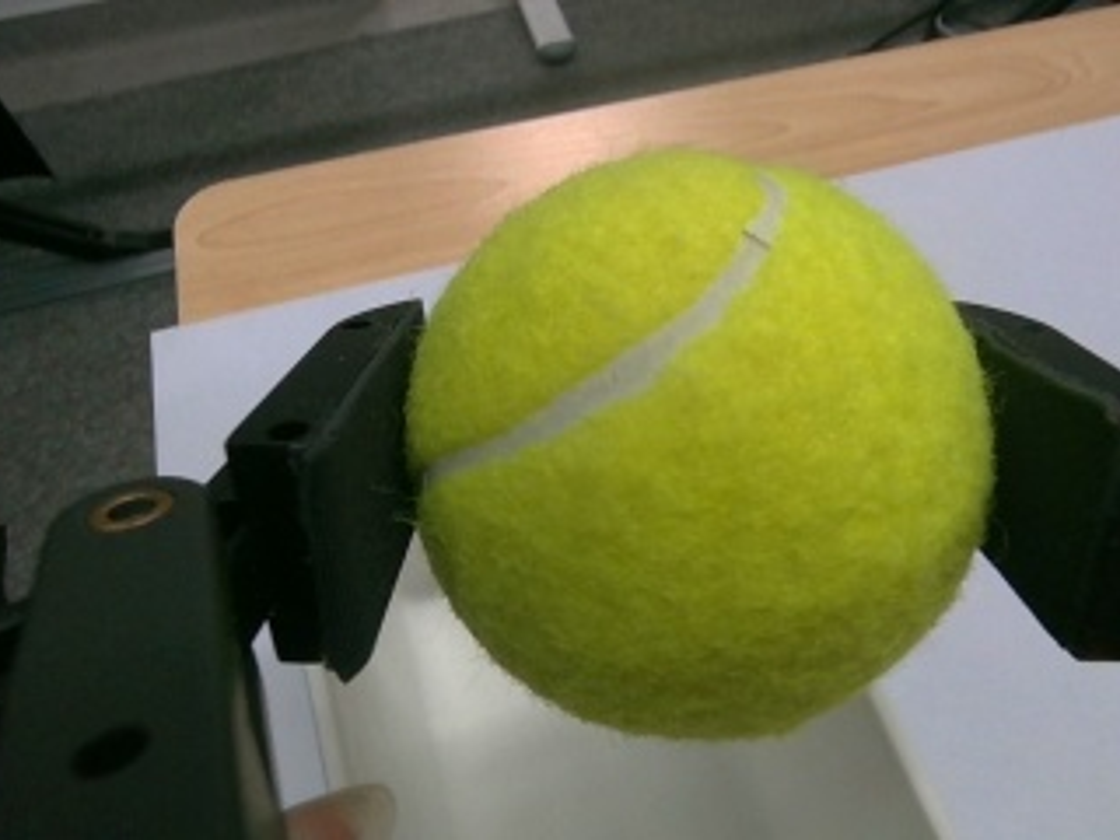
Question: will need to grip the tennis ball, how wide is it
I need it in inches. Number only.
Answer: 2.6

